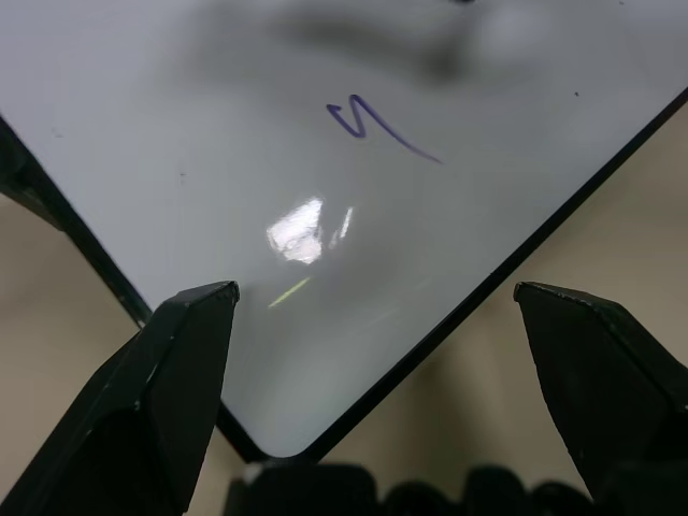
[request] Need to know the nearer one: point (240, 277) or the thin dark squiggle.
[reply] Point (240, 277).
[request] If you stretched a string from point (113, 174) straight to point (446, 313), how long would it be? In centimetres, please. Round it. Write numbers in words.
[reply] Ten centimetres.
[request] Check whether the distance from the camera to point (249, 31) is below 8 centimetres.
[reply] No.
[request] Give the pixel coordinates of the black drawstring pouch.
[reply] No black drawstring pouch in view.
